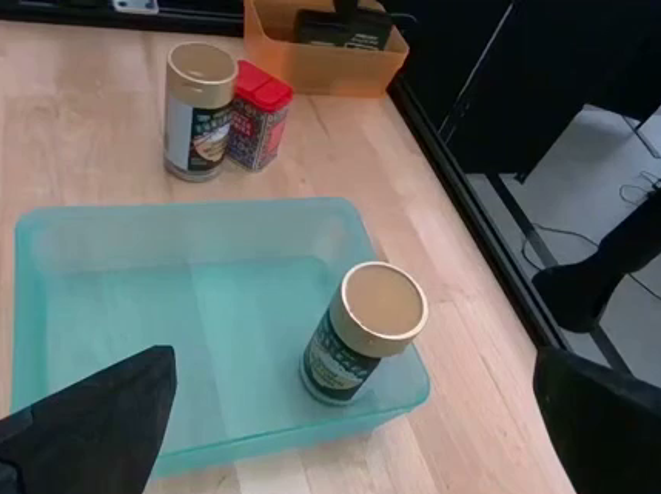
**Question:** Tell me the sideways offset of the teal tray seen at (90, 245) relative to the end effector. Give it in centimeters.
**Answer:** left: 17.3

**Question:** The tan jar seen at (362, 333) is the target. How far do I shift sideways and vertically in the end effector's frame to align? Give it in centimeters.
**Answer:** right: 2.1 / down: 8.0

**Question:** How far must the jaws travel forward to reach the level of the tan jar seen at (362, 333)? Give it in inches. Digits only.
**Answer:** 6.8

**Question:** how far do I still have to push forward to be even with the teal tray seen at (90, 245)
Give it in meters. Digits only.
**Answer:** 0.259

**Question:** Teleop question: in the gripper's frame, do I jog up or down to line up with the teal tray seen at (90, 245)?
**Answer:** down

